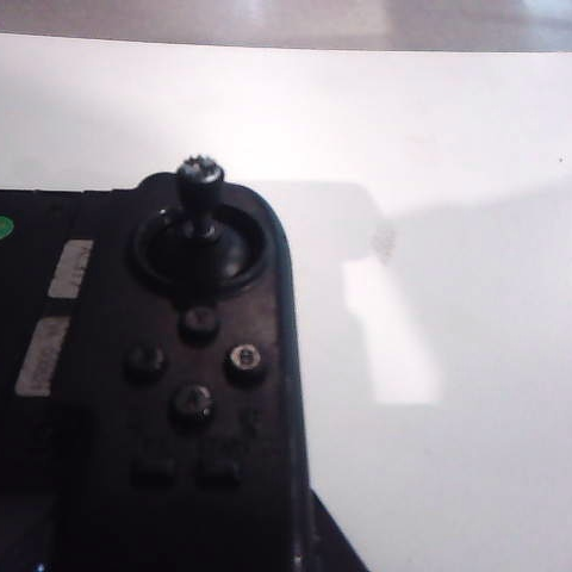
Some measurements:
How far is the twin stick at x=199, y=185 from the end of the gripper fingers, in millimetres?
I estimate 54 mm.
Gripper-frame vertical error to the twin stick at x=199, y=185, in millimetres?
The gripper should go 48 mm up.
